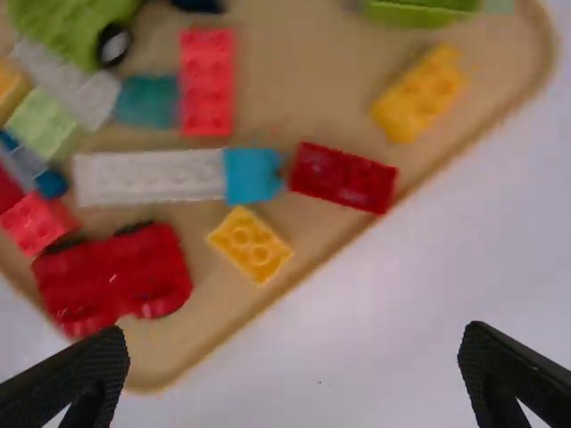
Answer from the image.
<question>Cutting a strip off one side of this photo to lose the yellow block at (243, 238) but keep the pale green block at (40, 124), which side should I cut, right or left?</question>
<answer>Right</answer>
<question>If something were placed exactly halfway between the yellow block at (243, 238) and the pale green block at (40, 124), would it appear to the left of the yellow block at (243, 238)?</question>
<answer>Yes</answer>
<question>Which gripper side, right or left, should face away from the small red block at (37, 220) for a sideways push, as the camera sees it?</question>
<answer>Right</answer>
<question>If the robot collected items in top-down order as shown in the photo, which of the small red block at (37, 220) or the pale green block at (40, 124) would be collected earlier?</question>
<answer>The pale green block</answer>
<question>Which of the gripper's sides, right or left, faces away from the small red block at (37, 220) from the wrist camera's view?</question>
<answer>Right</answer>
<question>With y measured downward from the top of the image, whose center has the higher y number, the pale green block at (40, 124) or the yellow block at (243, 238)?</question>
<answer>The yellow block</answer>
